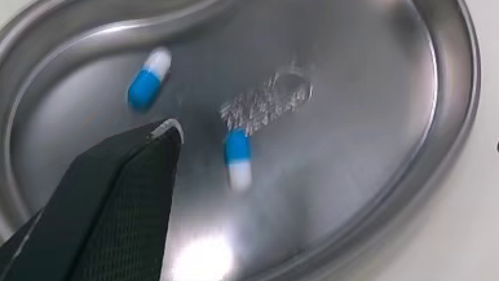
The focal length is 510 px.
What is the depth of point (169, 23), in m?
0.18
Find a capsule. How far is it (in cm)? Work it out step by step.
Location: (145, 88)
Opposite edges: (133, 107), (168, 51)
Size in pixels = sqrt((168 - 133)^2 + (107 - 51)^2) = 66 px
True size ≈ 2.2 cm
Depth = focal length * true size / size in pixels = 510 * 2.2 / 66 = 17.0 cm
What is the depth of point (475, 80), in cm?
18.6
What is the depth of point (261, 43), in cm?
18.7
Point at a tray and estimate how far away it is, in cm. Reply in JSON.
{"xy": [323, 5], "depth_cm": 19.9}
